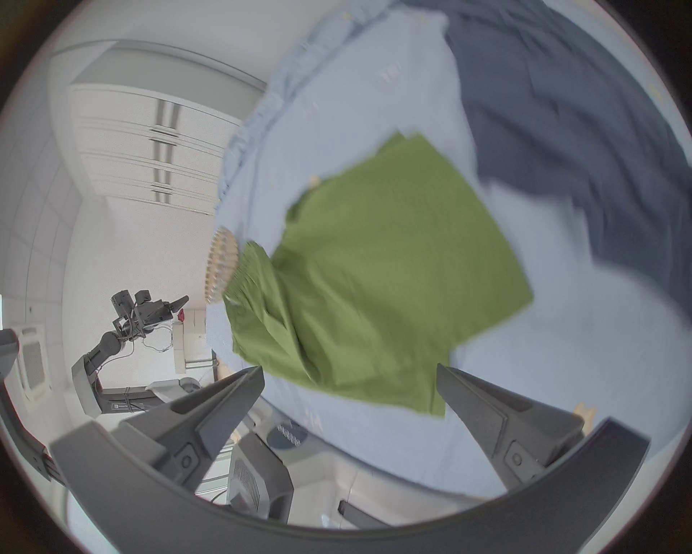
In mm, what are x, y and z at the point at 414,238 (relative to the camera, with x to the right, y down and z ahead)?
(66, -38, 172)

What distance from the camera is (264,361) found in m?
0.34

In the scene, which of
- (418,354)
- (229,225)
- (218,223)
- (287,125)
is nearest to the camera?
(418,354)

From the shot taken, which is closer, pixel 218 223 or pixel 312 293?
pixel 312 293

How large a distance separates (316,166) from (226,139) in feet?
4.73

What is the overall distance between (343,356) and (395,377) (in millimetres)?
62

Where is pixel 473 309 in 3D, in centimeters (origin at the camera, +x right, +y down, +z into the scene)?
(10.4, 2.6, 13.2)

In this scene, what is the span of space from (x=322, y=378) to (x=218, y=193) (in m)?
1.35

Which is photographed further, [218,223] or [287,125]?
[218,223]

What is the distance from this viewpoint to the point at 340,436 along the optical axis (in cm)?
22.0

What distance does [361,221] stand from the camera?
20.0cm

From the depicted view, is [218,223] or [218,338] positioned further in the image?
[218,223]

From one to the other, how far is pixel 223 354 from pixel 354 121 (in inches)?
35.61

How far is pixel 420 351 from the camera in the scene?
15.8cm

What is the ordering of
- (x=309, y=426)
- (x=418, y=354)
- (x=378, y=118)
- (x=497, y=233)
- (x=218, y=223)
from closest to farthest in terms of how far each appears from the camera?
(x=497, y=233)
(x=418, y=354)
(x=378, y=118)
(x=309, y=426)
(x=218, y=223)

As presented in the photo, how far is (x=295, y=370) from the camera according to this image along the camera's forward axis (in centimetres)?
27.0

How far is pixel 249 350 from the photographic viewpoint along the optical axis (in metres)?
0.40

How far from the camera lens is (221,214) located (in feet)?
3.12

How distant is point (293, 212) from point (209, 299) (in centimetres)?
44.4

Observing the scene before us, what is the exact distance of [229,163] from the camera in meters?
0.80

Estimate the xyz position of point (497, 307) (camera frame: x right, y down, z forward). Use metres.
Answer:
(0.119, 0.023, 0.119)

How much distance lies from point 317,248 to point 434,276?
166 mm

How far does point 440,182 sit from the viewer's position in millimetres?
137
